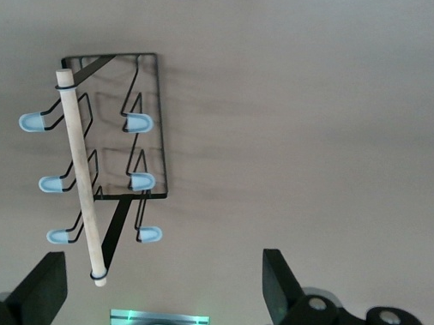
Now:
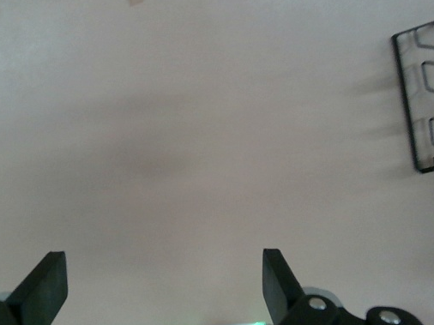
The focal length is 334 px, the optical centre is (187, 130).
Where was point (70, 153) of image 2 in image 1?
[50, 105]
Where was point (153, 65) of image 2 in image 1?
[178, 31]
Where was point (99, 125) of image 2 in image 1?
[93, 81]
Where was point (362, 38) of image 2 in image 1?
[403, 68]
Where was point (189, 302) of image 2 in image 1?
[140, 285]
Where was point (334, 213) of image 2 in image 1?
[312, 231]
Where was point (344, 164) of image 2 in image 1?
[339, 187]
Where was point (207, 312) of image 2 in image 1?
[155, 298]
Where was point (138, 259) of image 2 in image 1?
[98, 234]
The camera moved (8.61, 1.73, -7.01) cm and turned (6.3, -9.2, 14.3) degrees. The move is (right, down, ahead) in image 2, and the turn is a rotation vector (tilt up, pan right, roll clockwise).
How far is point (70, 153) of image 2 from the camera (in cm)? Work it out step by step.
Same point in image 1: (50, 105)
Lens distortion: small
Without the rotation = (50, 105) rotated by (-6.3, 9.2, -14.3) degrees = (111, 168)
Disparity in x = 111 - 70 = 41 px
Pixels from centre = 111 - 187 = -76 px
Depth = (focal length * move right - pixels from centre * move ahead) / disparity = (334 * 8.61 - (-76) * (-7.01)) / 41 = (2875.74 - 532.76) / 41 = 2342.98 / 41 = 57.1 cm
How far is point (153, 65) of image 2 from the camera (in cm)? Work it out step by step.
Same point in image 1: (178, 31)
Lens distortion: small
Without the rotation = (178, 31) rotated by (-6.3, 9.2, -14.3) degrees = (212, 68)
Disparity in x = 212 - 153 = 59 px
Pixels from centre = 212 - 187 = 25 px
Depth = (focal length * move right - pixels from centre * move ahead) / disparity = (334 * 8.61 - 25 * (-7.01)) / 59 = (2875.74 - (-175.25)) / 59 = 3050.99 / 59 = 51.7 cm
